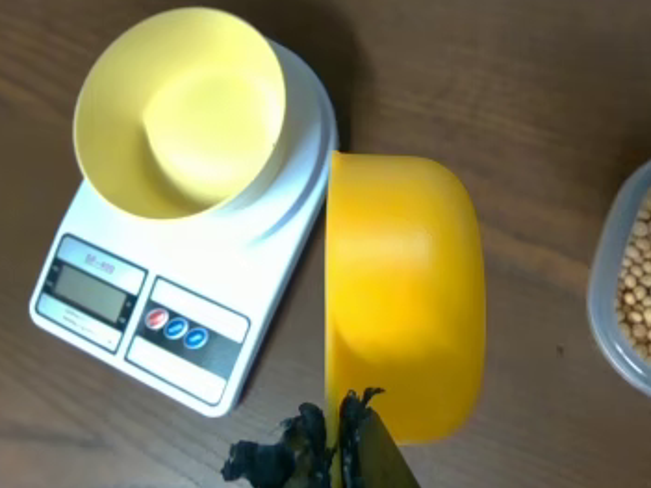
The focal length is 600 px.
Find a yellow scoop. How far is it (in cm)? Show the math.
Pixel: (405, 273)
Endpoints: (406, 158), (406, 442)
Size in the image = 442 - 158 = 284 px
Physical size ≈ 5.8 cm
Distance from the camera = focal length * physical size / size in the image = 600 * 5.8 / 284 = 12.3 cm
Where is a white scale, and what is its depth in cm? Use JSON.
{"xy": [158, 294], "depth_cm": 36.1}
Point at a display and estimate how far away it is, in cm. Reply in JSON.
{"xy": [88, 292], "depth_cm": 37.5}
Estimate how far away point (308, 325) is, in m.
0.358
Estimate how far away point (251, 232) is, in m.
0.343
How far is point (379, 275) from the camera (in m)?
0.113
